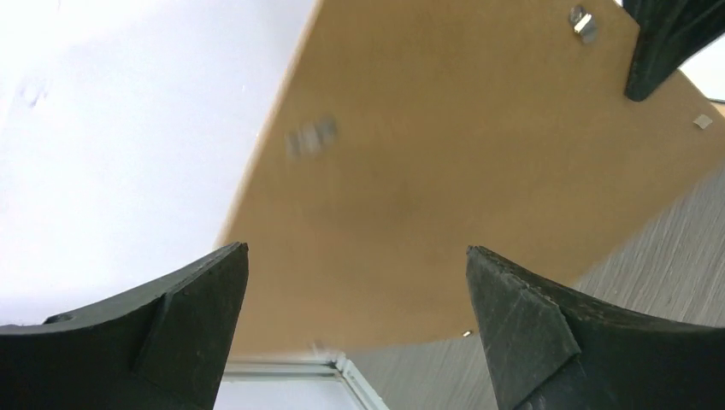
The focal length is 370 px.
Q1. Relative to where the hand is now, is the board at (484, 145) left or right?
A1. right

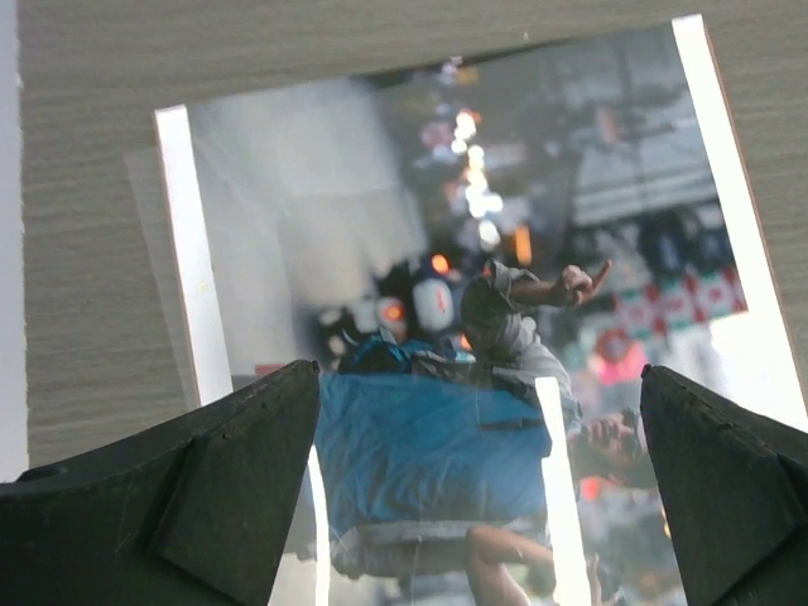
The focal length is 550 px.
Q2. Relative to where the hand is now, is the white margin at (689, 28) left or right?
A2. right

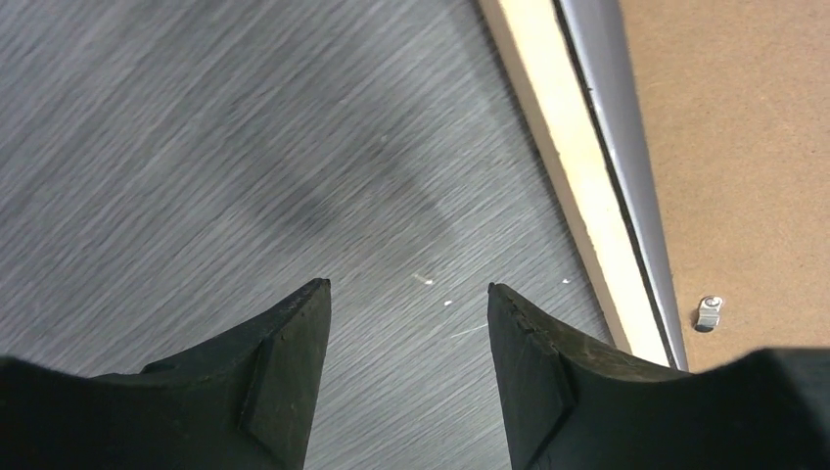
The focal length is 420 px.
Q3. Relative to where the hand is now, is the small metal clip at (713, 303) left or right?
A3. right

